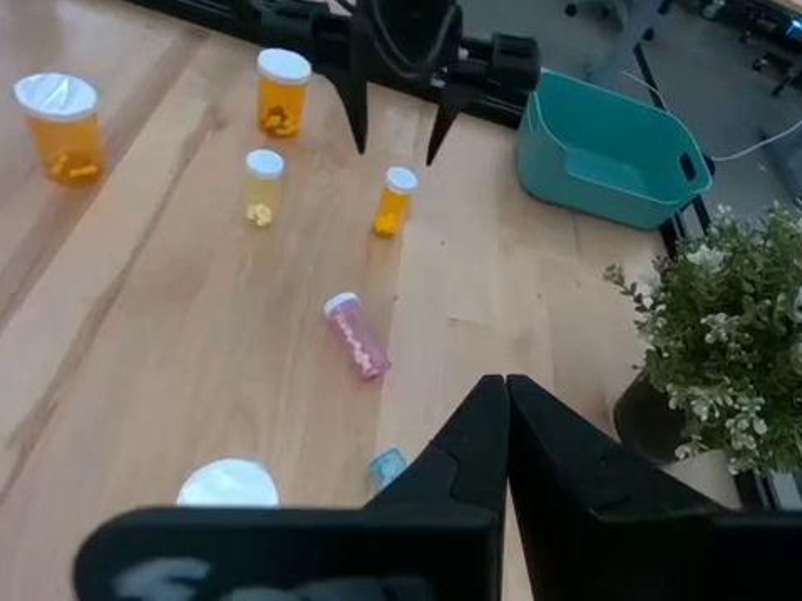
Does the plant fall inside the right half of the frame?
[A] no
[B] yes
B

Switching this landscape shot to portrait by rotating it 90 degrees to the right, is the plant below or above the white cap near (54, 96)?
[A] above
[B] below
B

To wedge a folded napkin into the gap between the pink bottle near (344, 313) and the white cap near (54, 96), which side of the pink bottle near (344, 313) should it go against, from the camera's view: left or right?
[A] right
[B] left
B

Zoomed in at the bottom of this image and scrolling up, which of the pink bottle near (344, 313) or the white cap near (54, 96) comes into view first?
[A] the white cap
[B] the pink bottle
B

